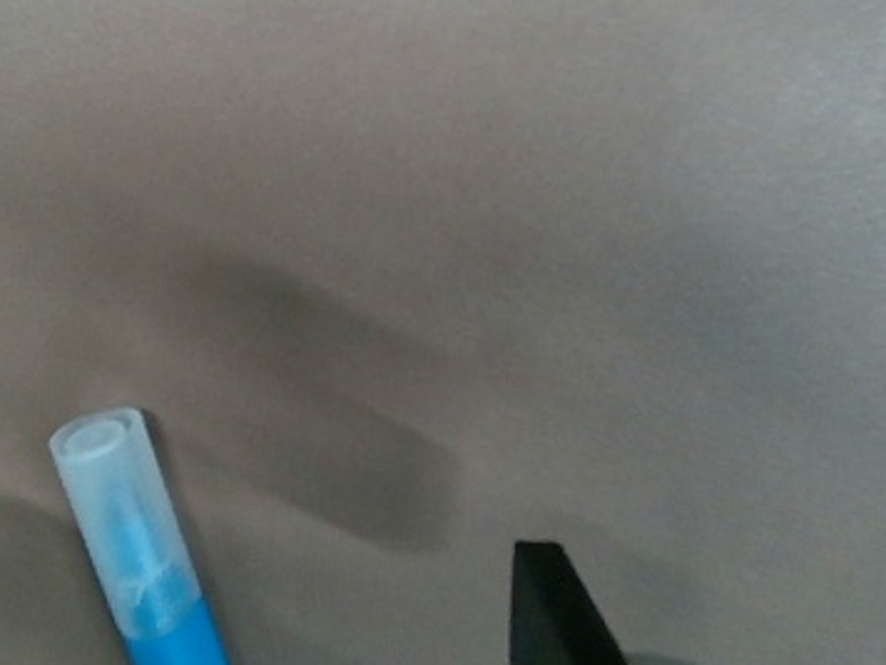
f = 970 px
Input: Determine the left-right offset of the sky-blue marker @ (105, 457) from the fingertips.
Output: 2.1 centimeters left or so.
Input: Need the vertical delta between the gripper's pointing axis and the sky-blue marker @ (105, 457) in gripper coordinates.
Output: Target offset 2.1 centimeters up.
